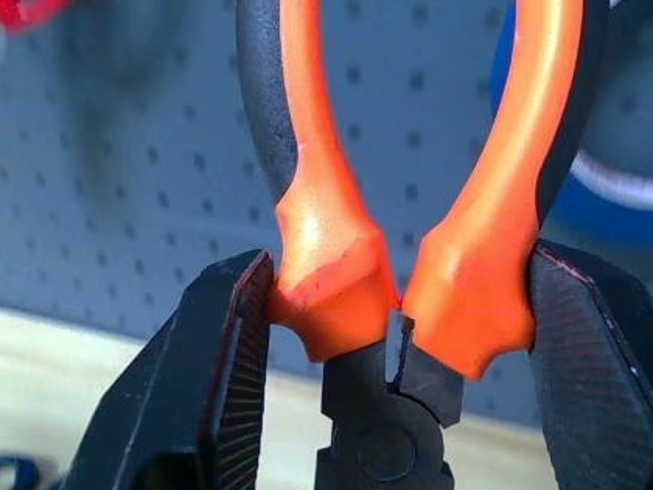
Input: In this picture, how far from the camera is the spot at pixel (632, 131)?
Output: 8.4 in.
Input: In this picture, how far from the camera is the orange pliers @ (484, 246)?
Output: 3.5 in.
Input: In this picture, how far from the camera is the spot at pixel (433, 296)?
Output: 3.6 in.
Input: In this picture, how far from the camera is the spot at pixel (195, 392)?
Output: 2.6 in.
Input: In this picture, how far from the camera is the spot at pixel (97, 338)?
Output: 14.7 in.
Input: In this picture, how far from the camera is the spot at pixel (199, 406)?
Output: 2.5 in.
